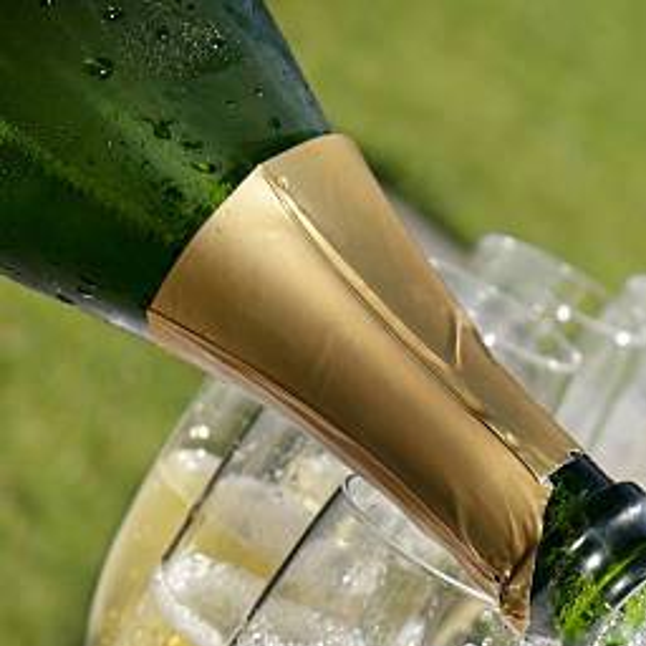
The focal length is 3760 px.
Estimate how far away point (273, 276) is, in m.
0.726
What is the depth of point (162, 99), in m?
0.781
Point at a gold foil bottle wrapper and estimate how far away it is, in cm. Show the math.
Position in the image: (367, 357)
Edges: (225, 200), (533, 558)
Size in pixels = √((533 − 225)² + (558 − 200)²) = 472 px
Physical size ≈ 9.0 cm
Distance from the camera = focal length × physical size / size in pixels = 3760 × 9.0 / 472 = 71.7 cm
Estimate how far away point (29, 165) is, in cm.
79.5
